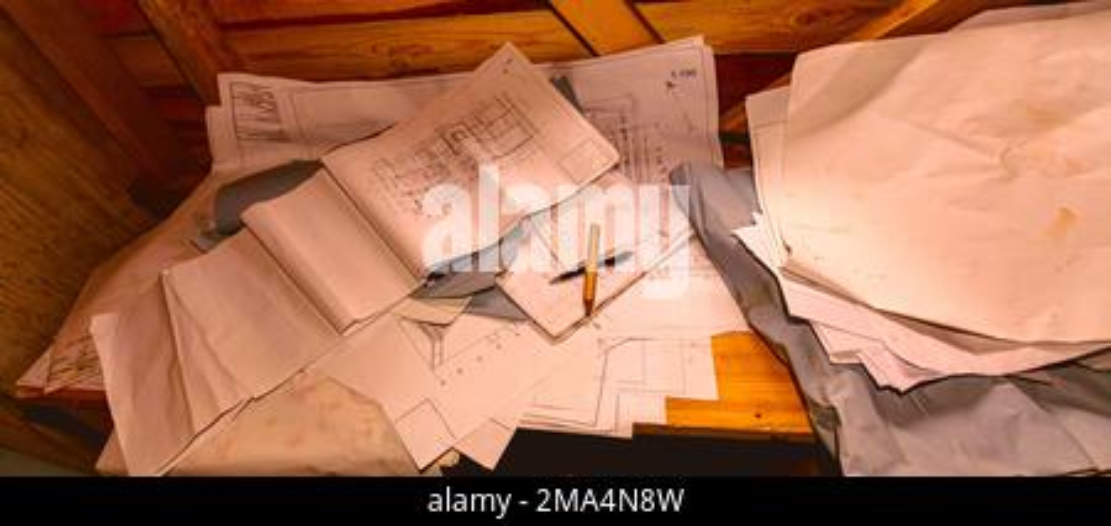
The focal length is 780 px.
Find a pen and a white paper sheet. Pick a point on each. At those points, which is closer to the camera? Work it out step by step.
Pen: at (591, 272), depth ≈ 109.1 cm
White paper sheet: at (603, 87), depth ≈ 126.3 cm
Compare the depths: 109.1 < 126.3
Closer: pen
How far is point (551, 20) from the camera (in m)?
1.220
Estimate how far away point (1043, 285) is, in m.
0.936
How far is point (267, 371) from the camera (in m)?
1.030
